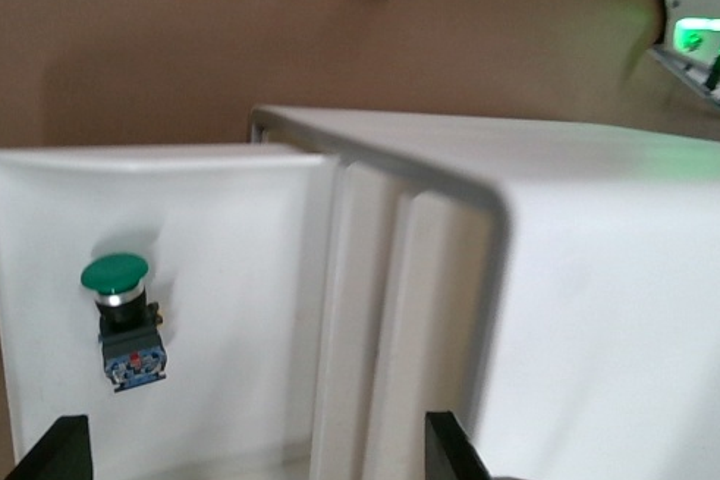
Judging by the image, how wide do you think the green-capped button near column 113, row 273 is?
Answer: 3.5 cm
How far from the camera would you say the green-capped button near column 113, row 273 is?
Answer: 32.4 cm
